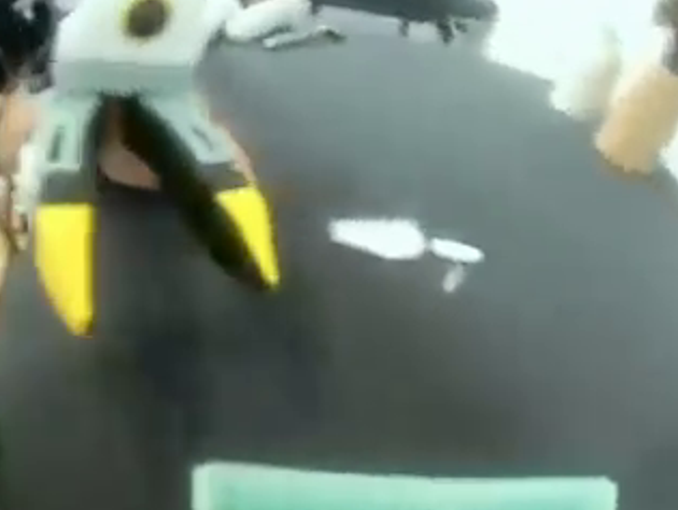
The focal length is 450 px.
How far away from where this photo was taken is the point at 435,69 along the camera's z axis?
54.9cm

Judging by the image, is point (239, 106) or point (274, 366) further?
point (239, 106)

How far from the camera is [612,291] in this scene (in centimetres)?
29.3

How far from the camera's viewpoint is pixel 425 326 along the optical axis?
0.794 feet

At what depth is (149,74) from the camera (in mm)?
197

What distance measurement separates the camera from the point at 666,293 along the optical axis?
1.009ft

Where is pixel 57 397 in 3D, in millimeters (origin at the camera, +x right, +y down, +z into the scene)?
(-141, 58, 181)

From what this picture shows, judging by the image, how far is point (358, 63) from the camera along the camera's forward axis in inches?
20.15

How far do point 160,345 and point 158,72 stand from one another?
0.436 feet

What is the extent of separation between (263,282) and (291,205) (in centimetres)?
12.3

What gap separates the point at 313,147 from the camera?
0.355 meters

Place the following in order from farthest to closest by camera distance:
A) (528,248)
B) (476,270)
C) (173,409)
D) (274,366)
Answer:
(528,248)
(476,270)
(274,366)
(173,409)

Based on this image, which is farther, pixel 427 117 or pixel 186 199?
pixel 427 117

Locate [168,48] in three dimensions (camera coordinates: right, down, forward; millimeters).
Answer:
(-86, -102, 194)

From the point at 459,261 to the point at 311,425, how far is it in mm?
148

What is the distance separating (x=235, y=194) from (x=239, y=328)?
0.067 meters

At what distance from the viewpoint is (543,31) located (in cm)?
92.4

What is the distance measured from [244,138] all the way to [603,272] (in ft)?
0.990

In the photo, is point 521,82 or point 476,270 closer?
point 476,270

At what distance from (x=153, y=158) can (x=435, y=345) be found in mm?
178

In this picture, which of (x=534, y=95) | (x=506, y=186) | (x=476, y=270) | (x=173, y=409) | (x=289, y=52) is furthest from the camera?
(x=534, y=95)

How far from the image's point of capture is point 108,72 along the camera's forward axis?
183 mm

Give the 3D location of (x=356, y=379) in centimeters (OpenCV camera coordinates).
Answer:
(0.8, 6.0, 21.2)
